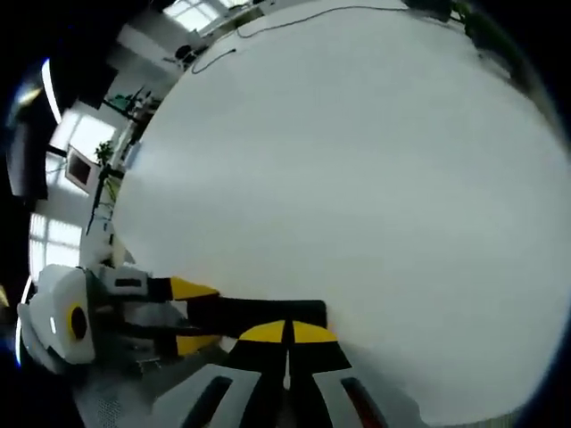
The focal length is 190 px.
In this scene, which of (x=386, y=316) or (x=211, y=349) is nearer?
(x=386, y=316)

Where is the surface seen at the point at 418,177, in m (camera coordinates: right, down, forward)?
(0.102, -0.040, 0.115)

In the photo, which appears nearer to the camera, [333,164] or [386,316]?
[386,316]

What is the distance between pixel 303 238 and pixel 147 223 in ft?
1.046

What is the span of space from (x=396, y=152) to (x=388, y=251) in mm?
82

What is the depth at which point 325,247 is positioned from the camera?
140 millimetres

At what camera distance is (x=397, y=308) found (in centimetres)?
10.7

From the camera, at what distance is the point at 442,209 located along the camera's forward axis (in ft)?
0.339

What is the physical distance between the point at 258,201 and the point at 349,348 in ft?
0.490

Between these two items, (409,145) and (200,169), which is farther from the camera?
(200,169)

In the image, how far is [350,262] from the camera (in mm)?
129

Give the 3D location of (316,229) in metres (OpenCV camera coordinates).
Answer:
(0.023, -0.001, 0.146)

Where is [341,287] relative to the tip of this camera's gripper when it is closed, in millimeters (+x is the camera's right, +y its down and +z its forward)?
(28, -14, 1)

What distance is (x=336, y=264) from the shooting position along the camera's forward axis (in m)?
0.133

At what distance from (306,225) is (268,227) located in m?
0.035

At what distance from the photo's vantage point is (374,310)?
0.374 ft

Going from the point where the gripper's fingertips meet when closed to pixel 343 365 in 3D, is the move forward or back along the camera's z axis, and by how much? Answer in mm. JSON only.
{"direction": "back", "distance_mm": 67}

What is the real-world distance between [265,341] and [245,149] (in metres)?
0.195

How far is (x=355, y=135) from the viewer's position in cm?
14.5

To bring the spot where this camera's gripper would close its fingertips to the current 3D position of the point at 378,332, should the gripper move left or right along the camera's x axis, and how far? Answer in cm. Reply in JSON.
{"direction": "right", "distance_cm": 5.4}

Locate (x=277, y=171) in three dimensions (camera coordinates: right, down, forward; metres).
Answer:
(-0.008, -0.056, 0.174)

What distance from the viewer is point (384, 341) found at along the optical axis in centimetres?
10.5

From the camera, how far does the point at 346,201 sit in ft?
0.455

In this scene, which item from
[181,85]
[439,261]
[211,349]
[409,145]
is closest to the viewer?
[439,261]

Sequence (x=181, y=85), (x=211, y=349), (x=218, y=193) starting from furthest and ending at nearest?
(x=181, y=85)
(x=218, y=193)
(x=211, y=349)

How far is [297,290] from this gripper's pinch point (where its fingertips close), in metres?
0.017

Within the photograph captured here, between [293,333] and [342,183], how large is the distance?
0.375 feet
